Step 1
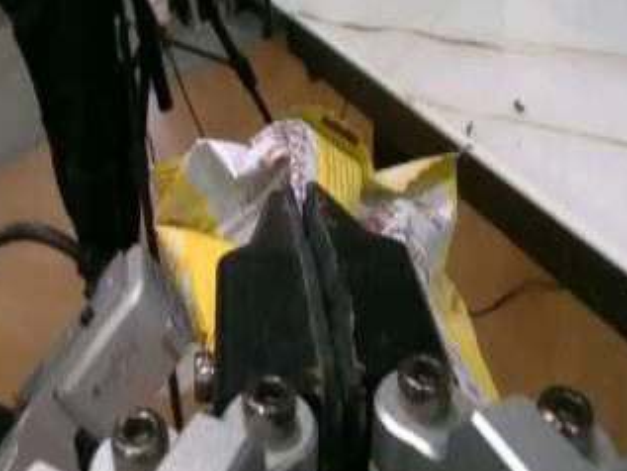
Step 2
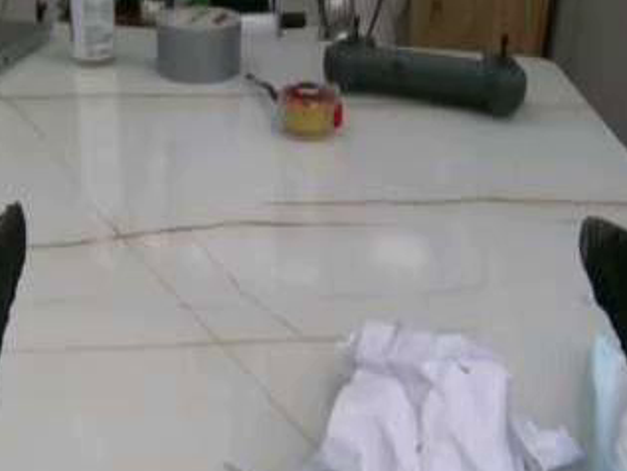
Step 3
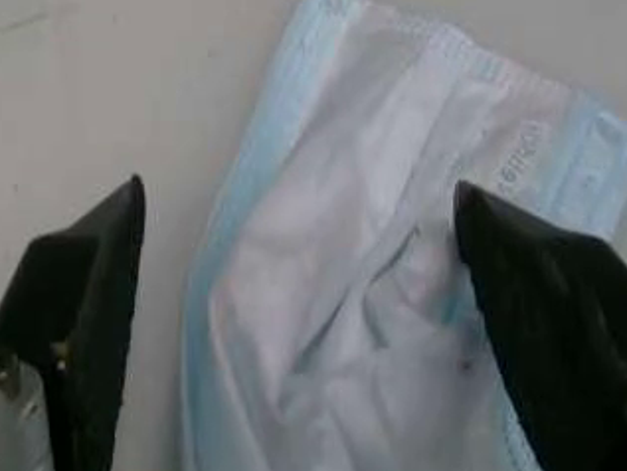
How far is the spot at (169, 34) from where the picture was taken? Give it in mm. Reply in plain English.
181 millimetres, roughly.

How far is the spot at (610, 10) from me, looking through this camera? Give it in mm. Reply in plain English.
Close to 194 millimetres.

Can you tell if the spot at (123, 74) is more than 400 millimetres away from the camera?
No.

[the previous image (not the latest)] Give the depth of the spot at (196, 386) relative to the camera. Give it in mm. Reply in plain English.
It's about 342 millimetres away.

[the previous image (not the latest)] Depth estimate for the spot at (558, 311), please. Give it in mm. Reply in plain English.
Roughly 427 millimetres from the viewpoint.

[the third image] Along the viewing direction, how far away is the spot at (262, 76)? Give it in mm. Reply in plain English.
Around 174 millimetres.

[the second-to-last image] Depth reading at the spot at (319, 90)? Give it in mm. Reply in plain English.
It's roughly 618 millimetres from the lens.

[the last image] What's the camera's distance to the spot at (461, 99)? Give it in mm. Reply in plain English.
Approximately 158 millimetres.

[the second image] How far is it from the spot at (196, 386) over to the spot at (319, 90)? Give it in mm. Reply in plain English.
Looks like 329 millimetres.

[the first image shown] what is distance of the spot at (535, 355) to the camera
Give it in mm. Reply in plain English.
The camera is 1362 millimetres from the spot at (535, 355).

